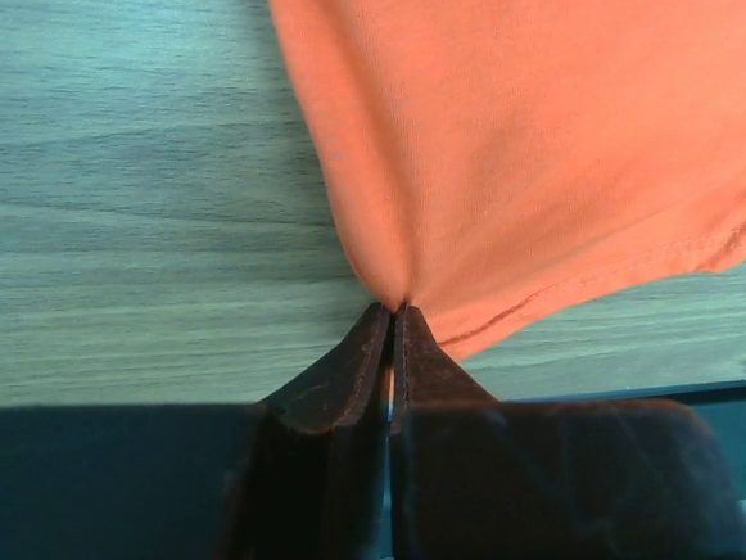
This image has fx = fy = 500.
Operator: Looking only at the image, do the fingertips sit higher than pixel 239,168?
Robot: no
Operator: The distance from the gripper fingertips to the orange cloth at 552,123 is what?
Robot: 70 mm
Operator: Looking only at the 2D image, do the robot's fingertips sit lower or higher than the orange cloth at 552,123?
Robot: lower
